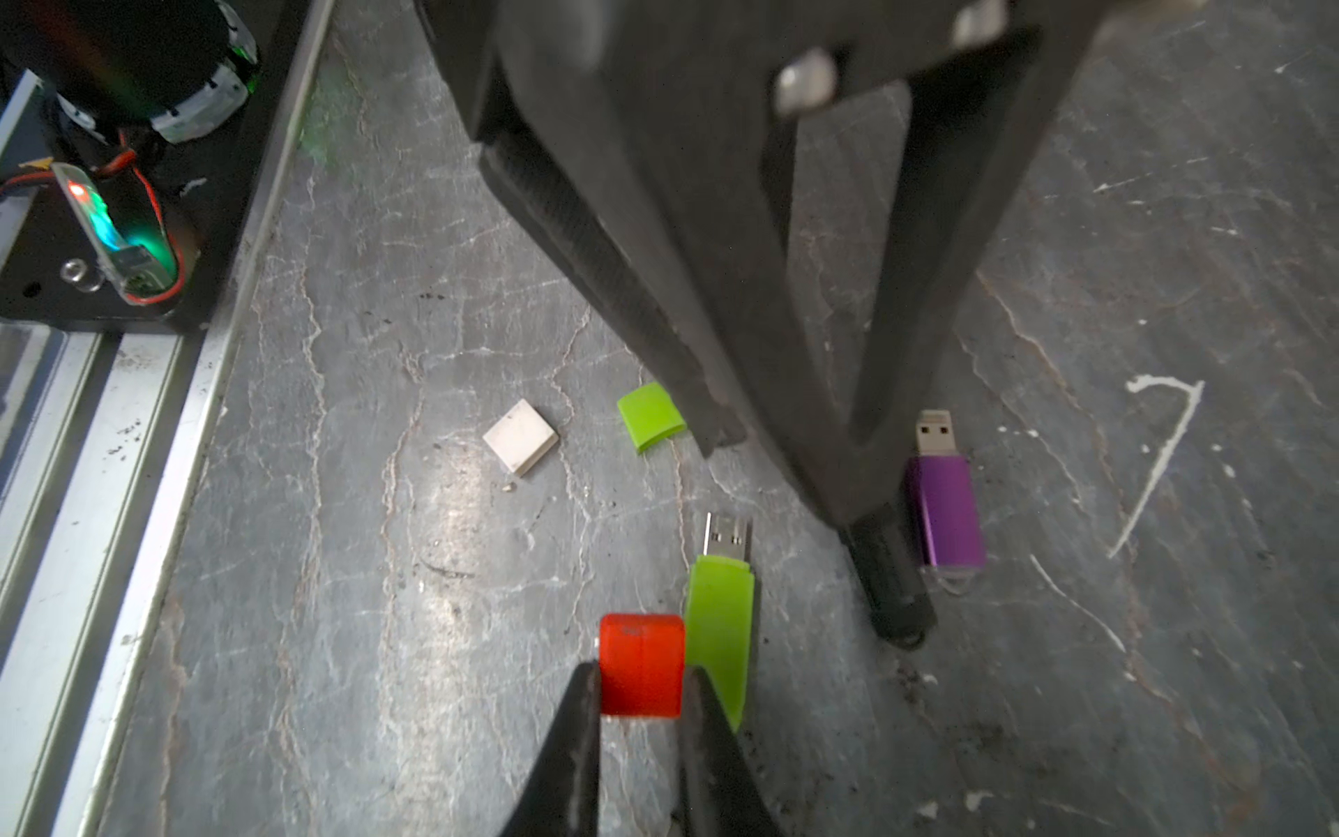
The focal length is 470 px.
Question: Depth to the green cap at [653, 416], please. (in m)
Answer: Roughly 0.150 m.

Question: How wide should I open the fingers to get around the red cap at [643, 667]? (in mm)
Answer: Roughly 17 mm.

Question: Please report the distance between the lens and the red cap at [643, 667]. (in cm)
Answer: Roughly 9.1 cm.

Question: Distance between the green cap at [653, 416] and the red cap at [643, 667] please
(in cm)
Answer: Roughly 7.5 cm.

